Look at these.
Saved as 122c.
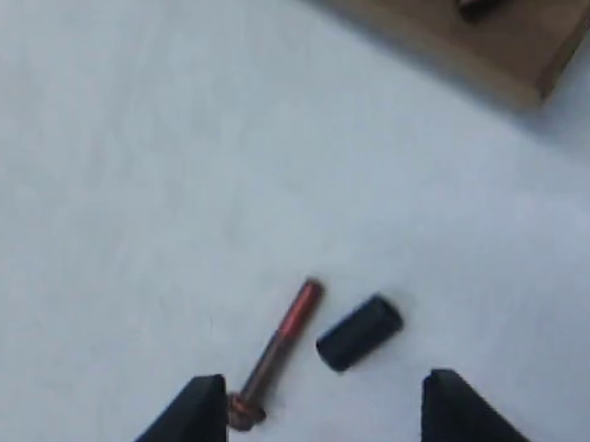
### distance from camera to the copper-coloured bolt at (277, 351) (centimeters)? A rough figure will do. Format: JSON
{"value_cm": 27}

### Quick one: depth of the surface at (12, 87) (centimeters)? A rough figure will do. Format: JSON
{"value_cm": 29}

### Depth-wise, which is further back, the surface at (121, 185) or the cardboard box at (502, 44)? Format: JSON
{"value": "surface at (121, 185)"}

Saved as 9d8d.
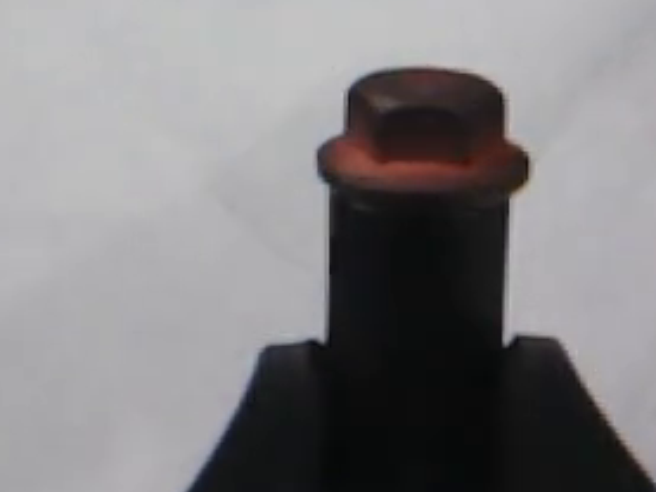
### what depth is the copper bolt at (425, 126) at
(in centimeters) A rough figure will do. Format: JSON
{"value_cm": 10}

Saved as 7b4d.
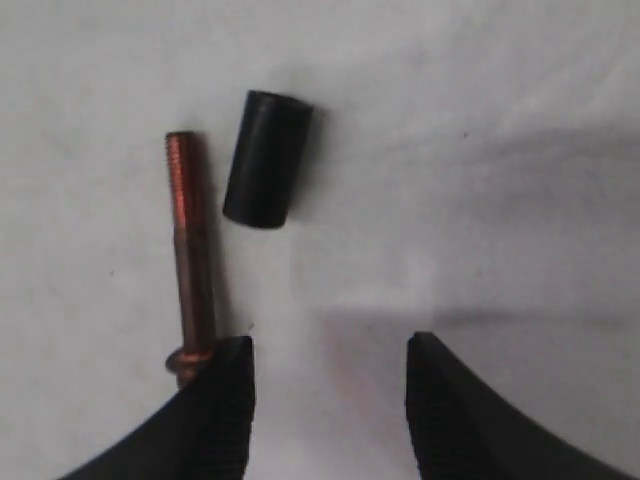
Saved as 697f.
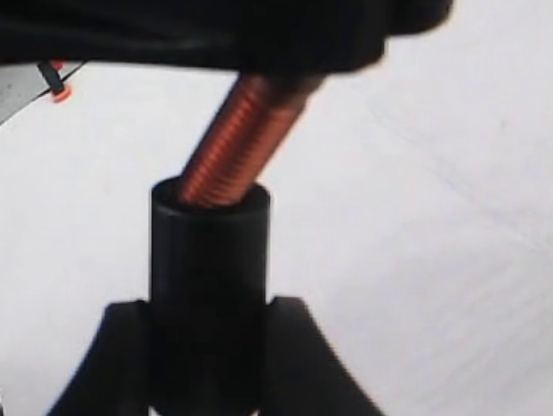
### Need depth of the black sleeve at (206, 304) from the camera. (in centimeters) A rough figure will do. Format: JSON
{"value_cm": 11}

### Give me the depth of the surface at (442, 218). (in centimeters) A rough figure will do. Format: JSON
{"value_cm": 46}

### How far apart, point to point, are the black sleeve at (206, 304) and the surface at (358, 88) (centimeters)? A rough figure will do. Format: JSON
{"value_cm": 44}

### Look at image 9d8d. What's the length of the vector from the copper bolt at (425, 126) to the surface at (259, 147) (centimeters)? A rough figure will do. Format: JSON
{"value_cm": 38}

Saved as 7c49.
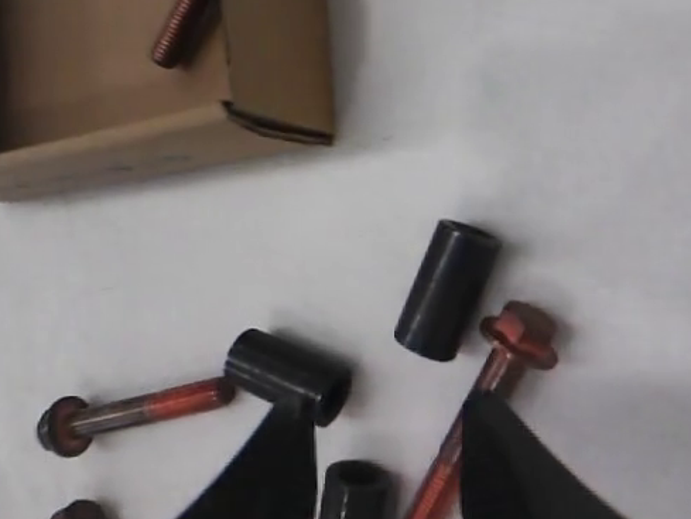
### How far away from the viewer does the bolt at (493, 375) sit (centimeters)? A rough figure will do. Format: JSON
{"value_cm": 18}

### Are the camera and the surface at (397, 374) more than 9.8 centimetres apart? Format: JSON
{"value": true}

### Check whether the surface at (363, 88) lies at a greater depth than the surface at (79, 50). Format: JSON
{"value": false}

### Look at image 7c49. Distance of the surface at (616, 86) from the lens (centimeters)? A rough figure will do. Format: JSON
{"value_cm": 17}

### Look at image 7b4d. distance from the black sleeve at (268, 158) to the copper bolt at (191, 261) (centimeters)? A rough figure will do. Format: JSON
{"value_cm": 4}

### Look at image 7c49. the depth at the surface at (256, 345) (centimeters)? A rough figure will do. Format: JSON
{"value_cm": 21}

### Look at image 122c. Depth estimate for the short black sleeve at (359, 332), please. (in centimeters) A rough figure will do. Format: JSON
{"value_cm": 25}

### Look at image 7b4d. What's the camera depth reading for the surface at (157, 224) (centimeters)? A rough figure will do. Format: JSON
{"value_cm": 17}

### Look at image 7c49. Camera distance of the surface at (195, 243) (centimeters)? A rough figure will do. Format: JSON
{"value_cm": 24}

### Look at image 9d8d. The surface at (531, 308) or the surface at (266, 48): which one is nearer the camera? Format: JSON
{"value": "surface at (531, 308)"}

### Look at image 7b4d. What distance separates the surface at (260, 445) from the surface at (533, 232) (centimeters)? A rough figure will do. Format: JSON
{"value_cm": 12}

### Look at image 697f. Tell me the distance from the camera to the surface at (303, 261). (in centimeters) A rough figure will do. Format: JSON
{"value_cm": 47}

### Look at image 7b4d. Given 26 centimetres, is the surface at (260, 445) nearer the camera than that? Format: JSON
{"value": true}

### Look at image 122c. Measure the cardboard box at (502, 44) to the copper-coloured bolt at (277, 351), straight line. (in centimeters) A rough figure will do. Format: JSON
{"value_cm": 15}

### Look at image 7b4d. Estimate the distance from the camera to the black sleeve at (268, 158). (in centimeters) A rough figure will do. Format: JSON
{"value_cm": 14}

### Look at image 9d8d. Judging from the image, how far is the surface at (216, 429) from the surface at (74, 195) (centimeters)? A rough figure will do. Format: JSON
{"value_cm": 13}

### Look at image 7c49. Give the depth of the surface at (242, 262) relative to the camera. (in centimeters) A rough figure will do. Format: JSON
{"value_cm": 23}

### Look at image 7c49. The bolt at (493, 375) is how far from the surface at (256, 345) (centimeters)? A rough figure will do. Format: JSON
{"value_cm": 7}

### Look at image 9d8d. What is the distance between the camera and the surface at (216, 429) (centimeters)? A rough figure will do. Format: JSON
{"value_cm": 42}

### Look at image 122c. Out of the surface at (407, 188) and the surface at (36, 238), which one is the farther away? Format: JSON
{"value": "surface at (36, 238)"}

